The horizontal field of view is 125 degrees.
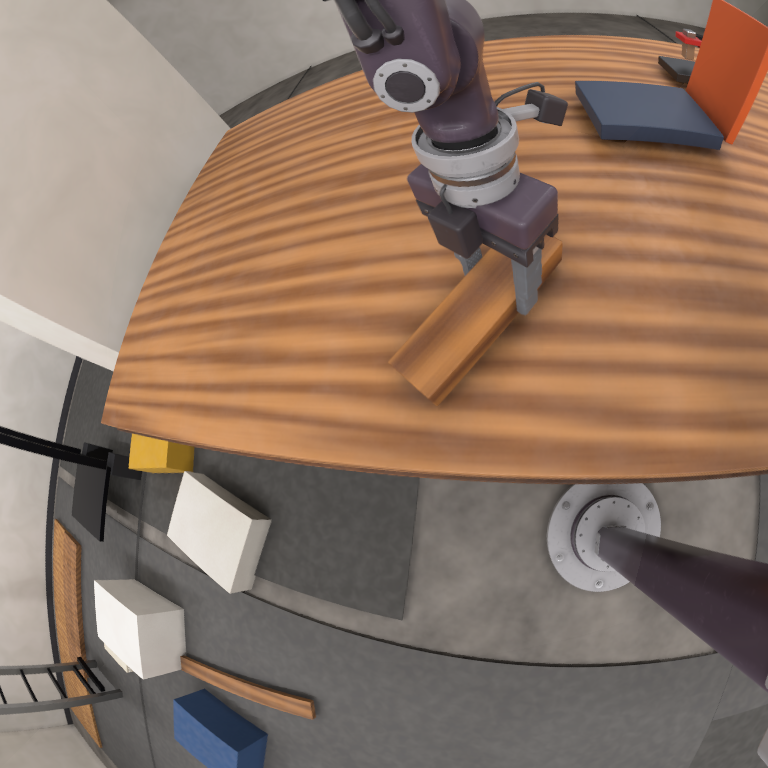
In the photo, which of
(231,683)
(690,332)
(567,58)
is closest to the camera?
(690,332)

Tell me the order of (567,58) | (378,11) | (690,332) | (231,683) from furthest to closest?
(231,683), (567,58), (690,332), (378,11)

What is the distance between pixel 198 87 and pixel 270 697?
5.99m

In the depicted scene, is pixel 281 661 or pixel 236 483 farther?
pixel 236 483

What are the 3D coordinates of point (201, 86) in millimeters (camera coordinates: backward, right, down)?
(-3064, -2429, -3959)

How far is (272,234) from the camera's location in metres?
0.57

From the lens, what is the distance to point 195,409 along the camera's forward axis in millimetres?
511

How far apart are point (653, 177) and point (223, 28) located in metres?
4.85

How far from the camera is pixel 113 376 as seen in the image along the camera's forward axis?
68.4 centimetres

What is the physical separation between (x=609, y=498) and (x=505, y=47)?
3.974 feet

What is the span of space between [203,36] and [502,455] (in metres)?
5.19

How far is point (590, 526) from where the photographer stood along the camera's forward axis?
788mm

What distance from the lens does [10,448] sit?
190.9 centimetres

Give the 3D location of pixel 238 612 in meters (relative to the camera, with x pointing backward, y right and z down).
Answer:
(-1.200, -0.620, 0.974)

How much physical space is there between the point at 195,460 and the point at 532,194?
1.76m

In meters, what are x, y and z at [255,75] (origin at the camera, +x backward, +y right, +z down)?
(-3.029, -1.614, -3.874)

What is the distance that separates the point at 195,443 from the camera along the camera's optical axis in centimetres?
53.0

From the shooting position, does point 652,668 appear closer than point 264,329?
No

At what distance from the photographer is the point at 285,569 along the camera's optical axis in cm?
118.7

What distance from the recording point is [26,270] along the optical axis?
554 millimetres

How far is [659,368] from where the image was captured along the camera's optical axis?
0.28 meters

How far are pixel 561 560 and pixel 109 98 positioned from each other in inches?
80.62

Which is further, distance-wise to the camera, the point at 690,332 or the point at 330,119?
the point at 330,119
